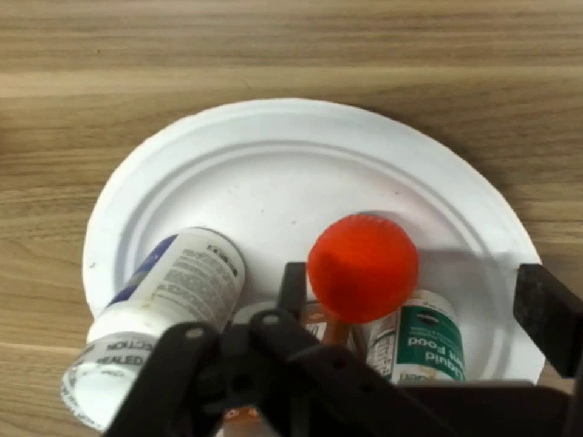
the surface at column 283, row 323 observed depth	11.7 centimeters
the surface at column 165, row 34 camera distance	18.4 centimeters
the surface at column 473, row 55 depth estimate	15.7 centimeters
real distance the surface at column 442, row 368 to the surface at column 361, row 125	9.5 centimeters
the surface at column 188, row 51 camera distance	18.4 centimeters
